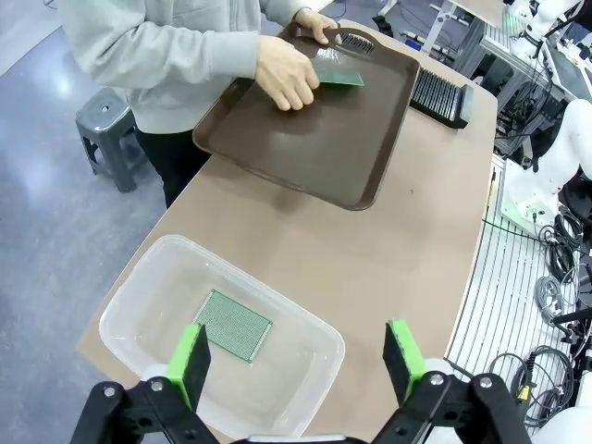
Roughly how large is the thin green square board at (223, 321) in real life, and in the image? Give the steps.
Real size ≈ 11.9 cm
Edge pixels: (200, 308), (262, 343)
Size in pixels = sqrt((262 - 200)^2 + (343 - 308)^2) = 71 px
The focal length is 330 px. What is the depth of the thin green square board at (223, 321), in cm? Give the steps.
Depth = focal length * real size / size in pixels = 330 * 11.9 / 71 = 55.3 cm
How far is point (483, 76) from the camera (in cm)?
207.9
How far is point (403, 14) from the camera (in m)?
2.797
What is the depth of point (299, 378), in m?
0.509
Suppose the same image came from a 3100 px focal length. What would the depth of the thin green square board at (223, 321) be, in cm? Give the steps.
Depth = focal length * real size / size in pixels = 3100 * 11.9 / 71 = 519.6 cm
